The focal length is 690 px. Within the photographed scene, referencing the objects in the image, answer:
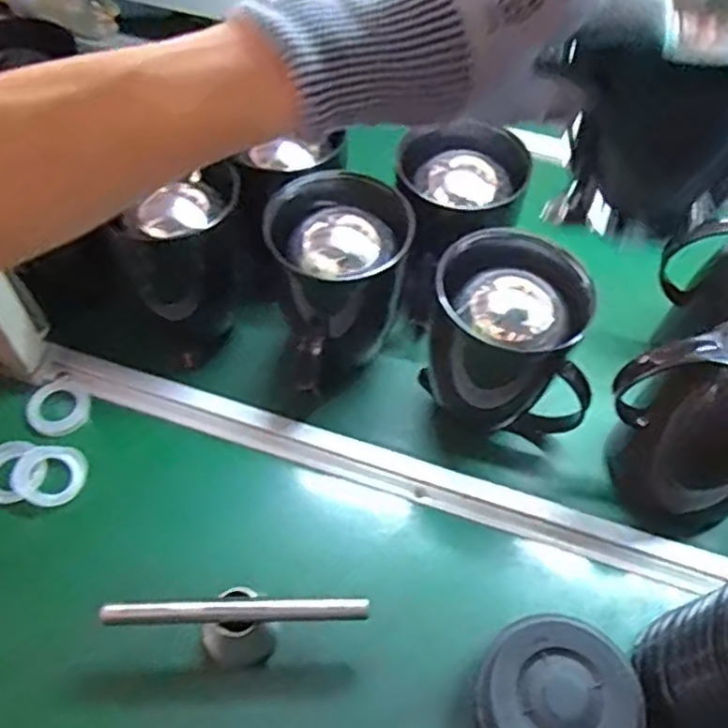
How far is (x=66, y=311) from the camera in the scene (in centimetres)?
68.5

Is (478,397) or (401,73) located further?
(478,397)

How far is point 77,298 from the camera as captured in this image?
0.676 meters

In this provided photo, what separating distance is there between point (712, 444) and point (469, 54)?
1.476 feet

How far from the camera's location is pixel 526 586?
2.016 feet

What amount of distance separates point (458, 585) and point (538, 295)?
0.264m

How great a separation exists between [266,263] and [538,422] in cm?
31.0

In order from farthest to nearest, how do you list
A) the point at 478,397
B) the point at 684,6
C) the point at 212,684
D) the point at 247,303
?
the point at 247,303
the point at 478,397
the point at 212,684
the point at 684,6

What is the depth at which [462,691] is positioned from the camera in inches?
21.49

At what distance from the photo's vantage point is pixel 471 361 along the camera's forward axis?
59.9 centimetres

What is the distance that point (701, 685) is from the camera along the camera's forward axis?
1.623ft

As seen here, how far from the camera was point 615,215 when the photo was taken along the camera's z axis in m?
0.497

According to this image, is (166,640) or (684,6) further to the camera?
(166,640)

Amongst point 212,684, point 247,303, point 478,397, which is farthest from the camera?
point 247,303

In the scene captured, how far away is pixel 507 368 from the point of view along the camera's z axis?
0.594 m

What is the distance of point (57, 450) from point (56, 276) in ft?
0.540

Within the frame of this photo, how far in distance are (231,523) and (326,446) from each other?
0.116 metres

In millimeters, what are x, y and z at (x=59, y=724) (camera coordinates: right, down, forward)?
(-243, 288, 553)

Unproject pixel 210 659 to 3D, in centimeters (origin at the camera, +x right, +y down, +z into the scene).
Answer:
(-12.6, 24.2, 56.9)

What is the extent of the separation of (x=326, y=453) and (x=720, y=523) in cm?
38.9

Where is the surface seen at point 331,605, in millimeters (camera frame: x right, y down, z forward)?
(-25, 187, 536)

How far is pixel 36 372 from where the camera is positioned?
69.4cm
